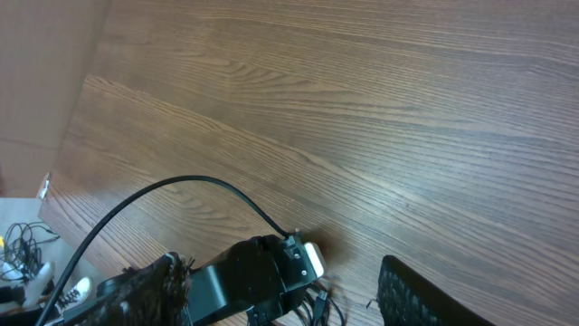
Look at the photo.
What's the range from the camera to the spot at pixel (489, 71)?
A) 33.2 inches B) 3.6 inches C) 15.8 inches D) 7.6 inches

C)

Is the spot at pixel (522, 162) nearer the camera than the spot at pixel (422, 56), or is it the reverse?
A) the spot at pixel (522, 162) B) the spot at pixel (422, 56)

A)

Can you tell me which is farther away, the spot at pixel (275, 158) or the spot at pixel (25, 71)?
A) the spot at pixel (275, 158) B) the spot at pixel (25, 71)

B)

How far off is the spot at pixel (428, 26) from whoever took this picture?
A) 9.4 inches B) 32.6 inches C) 17.5 inches

C)

what is distance between the spot at pixel (489, 71) and the spot at pixel (428, 206)
A) 13.0 inches B) 4.9 inches C) 8.0 inches D) 21.2 inches

C)

